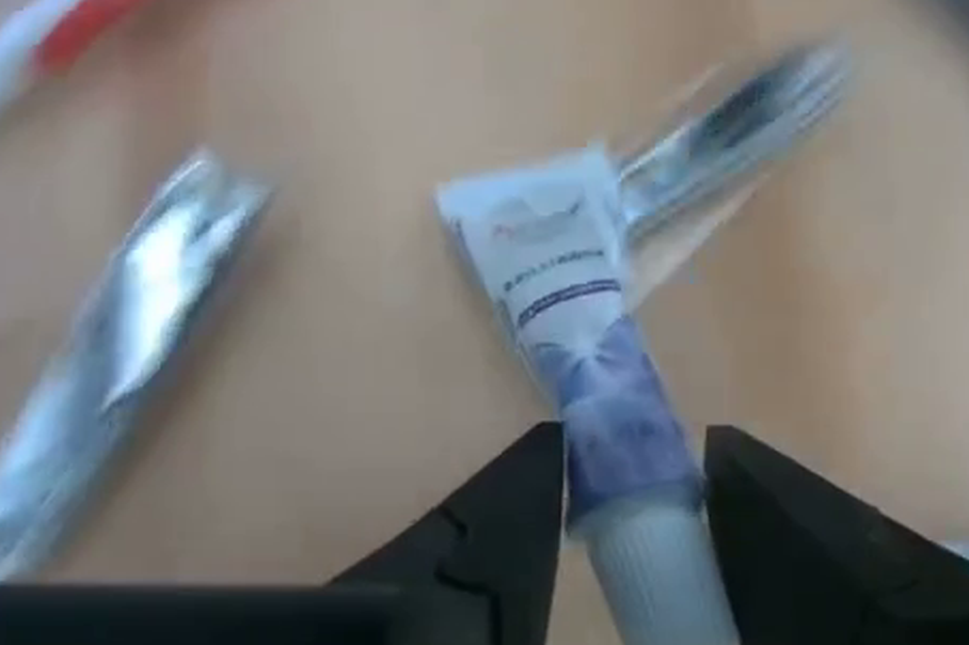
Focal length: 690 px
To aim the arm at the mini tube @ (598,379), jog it 1 cm to the left and 1 cm up.
